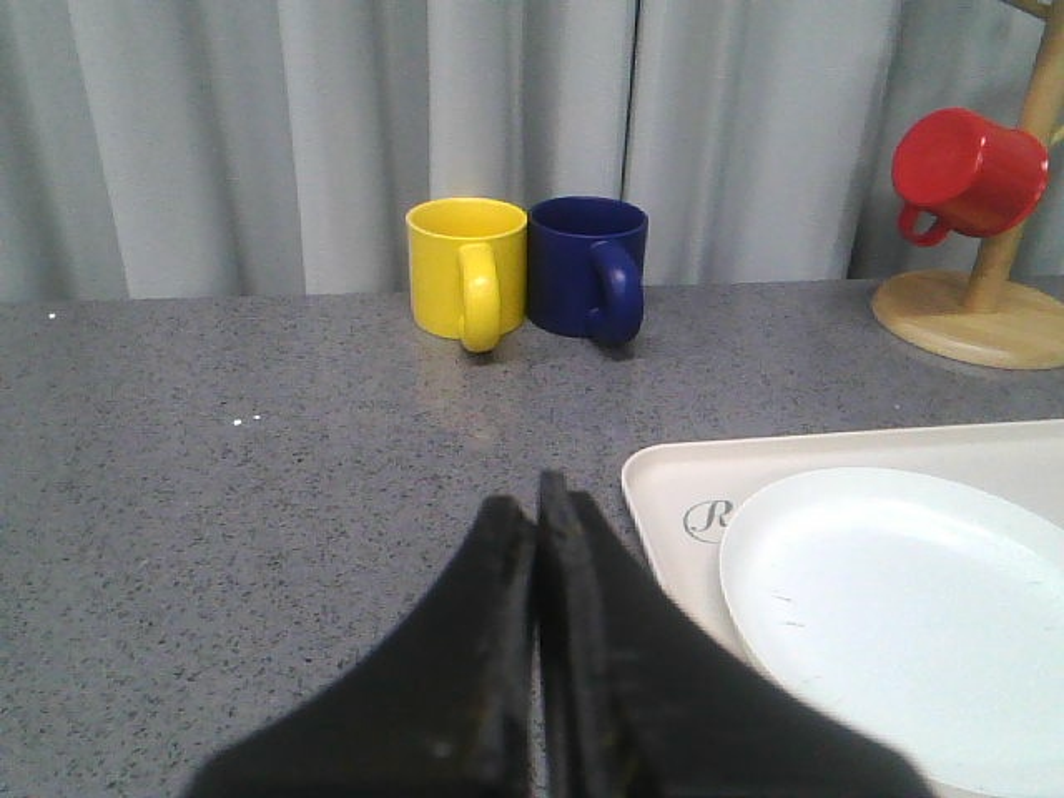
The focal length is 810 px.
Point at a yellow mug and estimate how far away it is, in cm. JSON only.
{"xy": [467, 240], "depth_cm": 56.2}
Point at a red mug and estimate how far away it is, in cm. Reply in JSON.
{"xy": [973, 173], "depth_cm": 50.6}
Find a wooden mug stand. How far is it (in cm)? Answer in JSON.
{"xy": [976, 316], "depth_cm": 61.9}
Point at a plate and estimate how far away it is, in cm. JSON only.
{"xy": [895, 597], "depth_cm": 38.1}
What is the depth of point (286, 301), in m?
0.650
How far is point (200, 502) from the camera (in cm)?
43.3
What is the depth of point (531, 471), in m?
0.463
